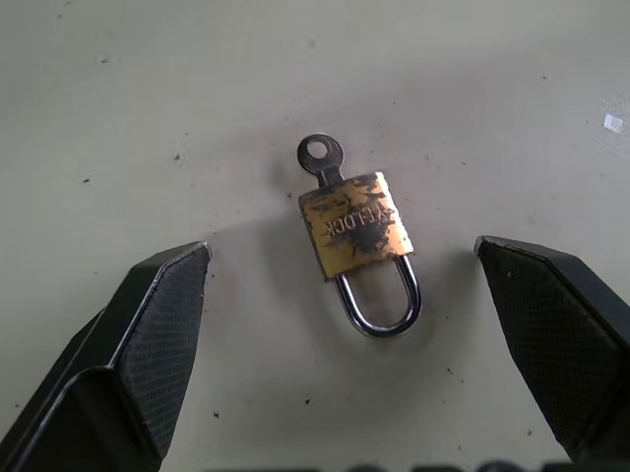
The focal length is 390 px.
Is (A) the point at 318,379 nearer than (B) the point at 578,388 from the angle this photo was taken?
No

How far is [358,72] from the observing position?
124 millimetres

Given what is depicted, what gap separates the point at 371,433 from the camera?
9.4 cm

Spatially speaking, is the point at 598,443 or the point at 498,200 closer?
the point at 598,443

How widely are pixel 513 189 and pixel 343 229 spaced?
5.0 centimetres

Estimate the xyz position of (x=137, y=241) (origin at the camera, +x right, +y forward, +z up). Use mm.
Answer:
(-51, 114, -2)

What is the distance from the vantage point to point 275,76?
12.3cm

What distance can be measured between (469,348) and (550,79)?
0.09 metres

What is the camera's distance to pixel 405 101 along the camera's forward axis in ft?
0.39

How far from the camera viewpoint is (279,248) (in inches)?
4.08

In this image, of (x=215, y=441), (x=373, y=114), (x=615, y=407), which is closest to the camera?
(x=615, y=407)

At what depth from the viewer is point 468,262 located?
0.10 meters

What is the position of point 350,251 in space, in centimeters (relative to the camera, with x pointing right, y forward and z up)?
(1.0, 9.5, -0.4)

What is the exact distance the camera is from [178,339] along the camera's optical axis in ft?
0.26

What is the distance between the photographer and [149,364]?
0.07m

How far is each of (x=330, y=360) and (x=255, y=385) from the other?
2.0 cm

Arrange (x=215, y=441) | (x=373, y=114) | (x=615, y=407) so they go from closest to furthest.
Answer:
(x=615, y=407) < (x=215, y=441) < (x=373, y=114)

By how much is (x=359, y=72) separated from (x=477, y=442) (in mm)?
109

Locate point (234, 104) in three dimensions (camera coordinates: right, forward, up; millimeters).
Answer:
(-24, 121, 41)

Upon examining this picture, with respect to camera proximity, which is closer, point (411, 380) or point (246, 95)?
point (411, 380)

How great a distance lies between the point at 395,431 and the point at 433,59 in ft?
0.36

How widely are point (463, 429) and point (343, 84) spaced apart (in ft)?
0.34

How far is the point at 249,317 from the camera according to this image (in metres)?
0.10
